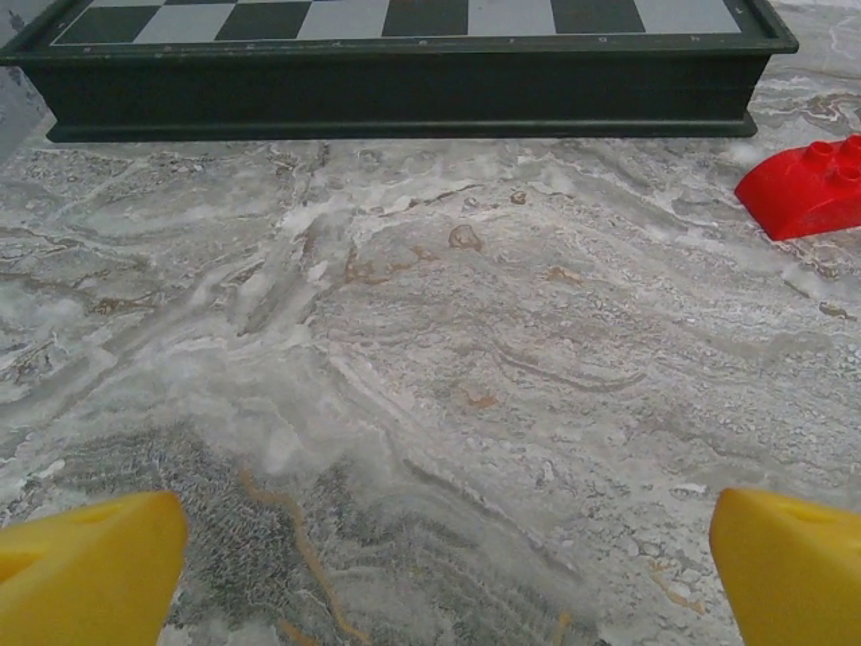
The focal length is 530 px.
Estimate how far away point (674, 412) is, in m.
0.17
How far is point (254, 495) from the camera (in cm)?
15.9
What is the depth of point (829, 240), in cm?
21.0
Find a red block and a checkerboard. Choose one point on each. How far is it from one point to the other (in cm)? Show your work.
Red block: pixel (806, 189), depth: about 20.4 cm
Checkerboard: pixel (405, 55), depth: about 23.3 cm
Offset in the image plane: about 17.1 cm
Depth offset = 23.3 - 20.4 = 2.9 cm
Distance = sqrt(offset in the image plane^2 + depth offset^2) = sqrt(17.1^2 + 2.9^2) = 17.3 cm
